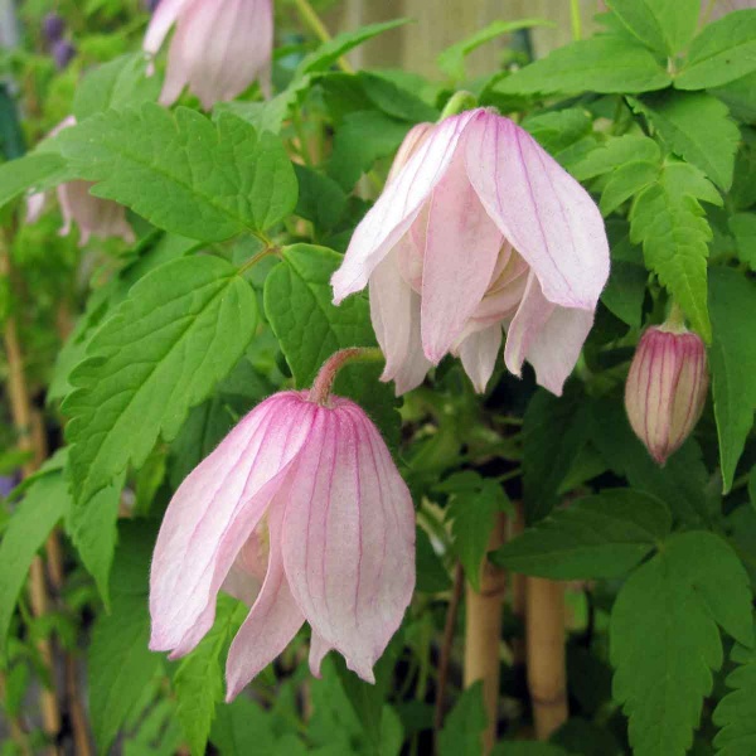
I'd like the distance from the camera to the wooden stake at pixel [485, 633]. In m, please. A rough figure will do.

0.30 metres

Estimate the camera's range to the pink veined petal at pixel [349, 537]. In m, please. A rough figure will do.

0.19 metres

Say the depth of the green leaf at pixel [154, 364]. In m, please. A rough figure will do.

0.20 metres

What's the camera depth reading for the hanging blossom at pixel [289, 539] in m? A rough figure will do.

0.19 metres

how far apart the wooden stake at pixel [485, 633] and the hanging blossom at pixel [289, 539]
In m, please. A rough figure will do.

0.12 metres

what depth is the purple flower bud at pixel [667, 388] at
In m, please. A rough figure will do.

0.21 metres

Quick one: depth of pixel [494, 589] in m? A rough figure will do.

0.29 metres

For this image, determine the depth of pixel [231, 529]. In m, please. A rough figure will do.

0.19 metres

